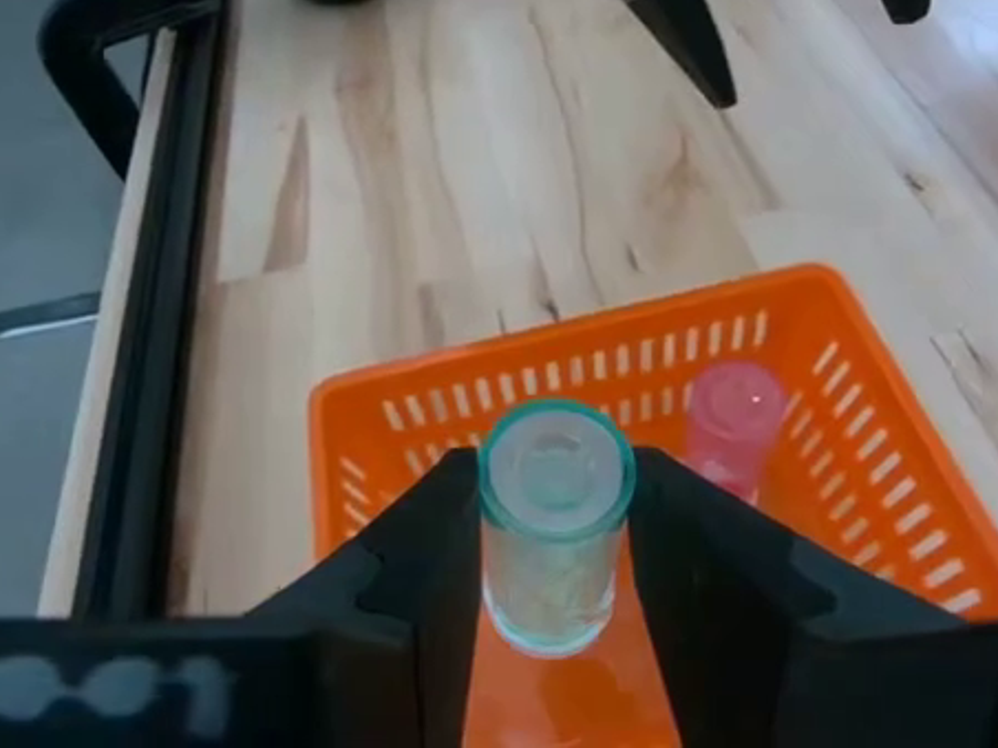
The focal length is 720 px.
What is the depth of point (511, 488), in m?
0.10
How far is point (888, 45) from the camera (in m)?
0.33
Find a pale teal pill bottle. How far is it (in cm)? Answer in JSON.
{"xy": [555, 508], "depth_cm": 9.5}
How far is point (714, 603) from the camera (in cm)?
7.3
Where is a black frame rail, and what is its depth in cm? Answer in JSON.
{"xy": [149, 285], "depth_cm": 28.8}
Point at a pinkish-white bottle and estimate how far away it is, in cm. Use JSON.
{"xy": [736, 413], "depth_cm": 17.2}
